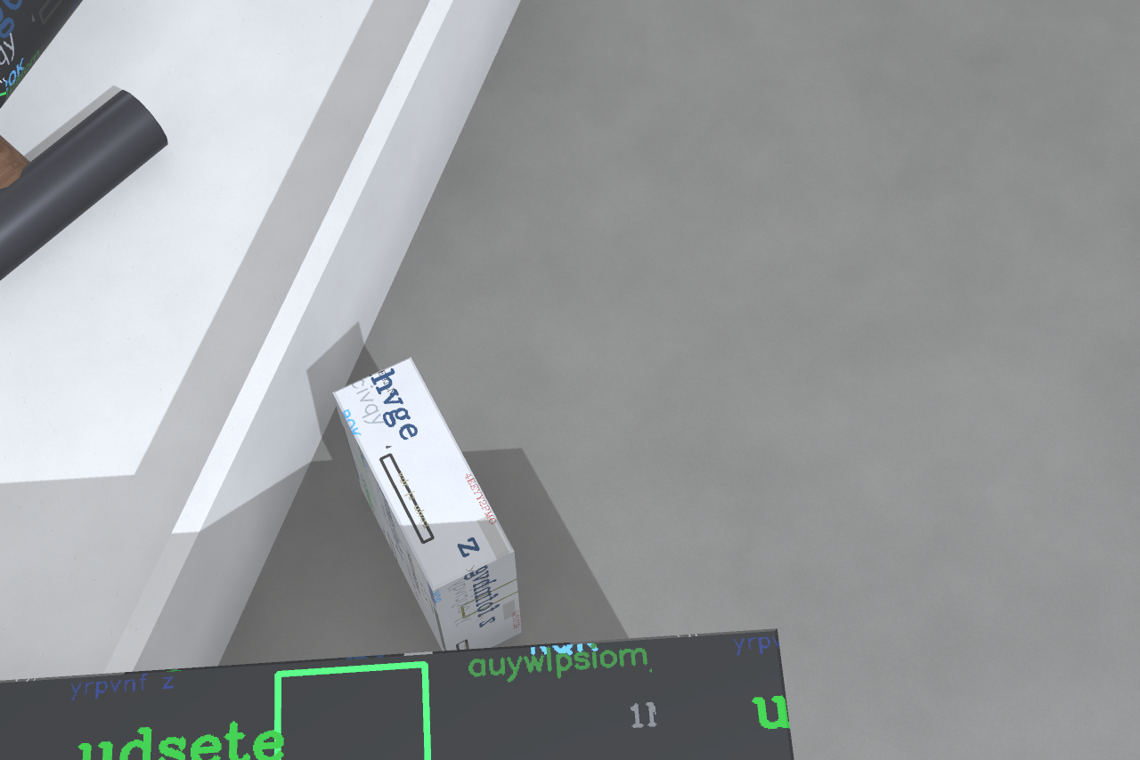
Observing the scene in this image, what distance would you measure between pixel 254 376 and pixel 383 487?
0.06 m

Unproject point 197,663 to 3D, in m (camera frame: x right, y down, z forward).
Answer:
(-0.121, 0.092, 0.536)

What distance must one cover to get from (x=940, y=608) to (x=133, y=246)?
32.6cm

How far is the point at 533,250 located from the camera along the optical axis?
62.9 centimetres

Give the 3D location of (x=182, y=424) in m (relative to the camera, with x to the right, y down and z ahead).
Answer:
(-0.139, 0.016, 0.593)

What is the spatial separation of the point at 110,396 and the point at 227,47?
15.8 centimetres

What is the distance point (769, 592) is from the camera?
0.57 meters

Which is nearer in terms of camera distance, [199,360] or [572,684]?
[572,684]

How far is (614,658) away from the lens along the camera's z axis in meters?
0.38

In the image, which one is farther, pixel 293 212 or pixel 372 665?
pixel 293 212

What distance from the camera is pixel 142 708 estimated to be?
0.37 meters

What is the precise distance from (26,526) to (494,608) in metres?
0.17

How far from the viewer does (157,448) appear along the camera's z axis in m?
0.59

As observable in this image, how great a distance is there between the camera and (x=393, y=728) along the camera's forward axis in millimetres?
368

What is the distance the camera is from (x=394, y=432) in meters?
0.51

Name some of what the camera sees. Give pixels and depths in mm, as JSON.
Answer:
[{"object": "box", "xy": [431, 509], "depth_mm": 495}]

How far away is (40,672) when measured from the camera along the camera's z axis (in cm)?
55.4
